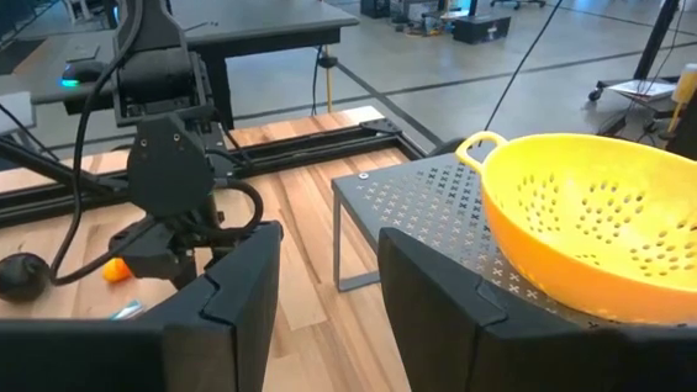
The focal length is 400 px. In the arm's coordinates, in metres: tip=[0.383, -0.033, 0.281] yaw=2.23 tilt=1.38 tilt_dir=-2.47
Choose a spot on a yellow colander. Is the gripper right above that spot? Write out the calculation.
Yellow colander: pixel (591, 195)
Spot straight below the gripper: below the image
Error right in the image ≈ 0.205 m
Error up in the image ≈ 0.165 m
Image right, in the arm's axes = (cos(yaw), sin(yaw)) = (cos(2.23), sin(2.23)) = (-0.612, 0.790)
Image up, in the arm's axes = (-sin(yaw), cos(yaw)) = (-0.790, -0.612)
Move = error right · image right + error up · image up = 0.205 · (-0.612, 0.790) + 0.165 · (-0.790, -0.612) = (-0.256, 0.061) m
New position = tip + move = (0.383, -0.033) + (-0.256, 0.061) = (0.127, 0.028) m
Distance to move = √((-0.256)² + 0.061²) = 0.263 m
Lined up (within 0.02 m)? 0.263 ≥ 0.02, so no
